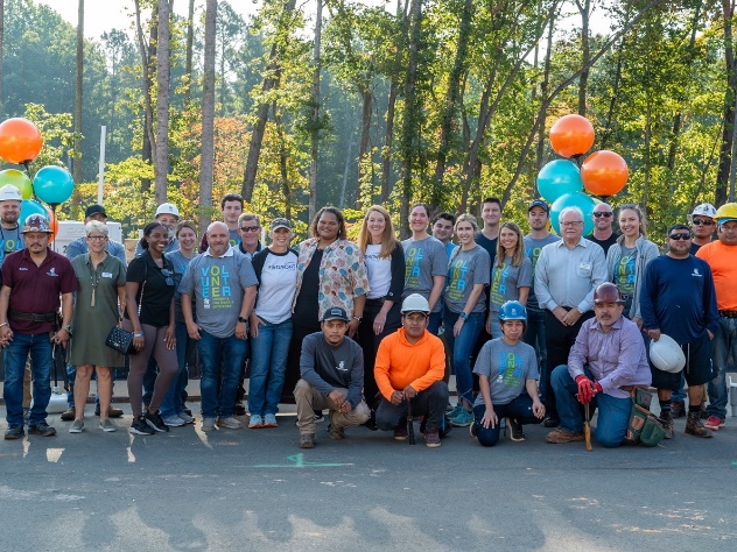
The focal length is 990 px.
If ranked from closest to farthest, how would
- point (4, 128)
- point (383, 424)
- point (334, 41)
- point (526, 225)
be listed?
point (383, 424) → point (4, 128) → point (334, 41) → point (526, 225)

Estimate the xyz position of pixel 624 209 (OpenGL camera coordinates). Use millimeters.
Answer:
(2331, 611, -9169)

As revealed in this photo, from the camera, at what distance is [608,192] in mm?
14171

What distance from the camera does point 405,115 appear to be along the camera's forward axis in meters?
20.9

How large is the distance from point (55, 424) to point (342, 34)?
17271 millimetres

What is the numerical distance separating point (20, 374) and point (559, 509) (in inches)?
187

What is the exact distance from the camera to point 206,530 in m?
5.78

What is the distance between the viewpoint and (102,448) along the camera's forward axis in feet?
26.6

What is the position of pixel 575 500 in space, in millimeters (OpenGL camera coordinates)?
(1351, -1467, -6559)

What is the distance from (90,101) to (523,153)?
5410 cm

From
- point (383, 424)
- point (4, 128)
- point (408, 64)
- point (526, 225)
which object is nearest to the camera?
point (383, 424)

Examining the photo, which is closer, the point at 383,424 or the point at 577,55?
the point at 383,424

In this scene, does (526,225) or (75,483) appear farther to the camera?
(526,225)

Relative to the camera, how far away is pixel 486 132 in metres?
29.9

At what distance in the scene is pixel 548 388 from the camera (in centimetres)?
914

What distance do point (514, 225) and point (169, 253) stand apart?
10.6 ft

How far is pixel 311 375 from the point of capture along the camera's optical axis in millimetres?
8331

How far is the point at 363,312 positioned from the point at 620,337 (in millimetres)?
2285

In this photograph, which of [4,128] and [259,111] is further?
[259,111]

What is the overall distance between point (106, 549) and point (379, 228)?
4.41m

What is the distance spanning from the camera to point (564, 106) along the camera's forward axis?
3299 cm

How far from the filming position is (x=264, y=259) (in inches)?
361

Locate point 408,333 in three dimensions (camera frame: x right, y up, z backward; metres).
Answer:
(0.34, -0.48, -8.37)
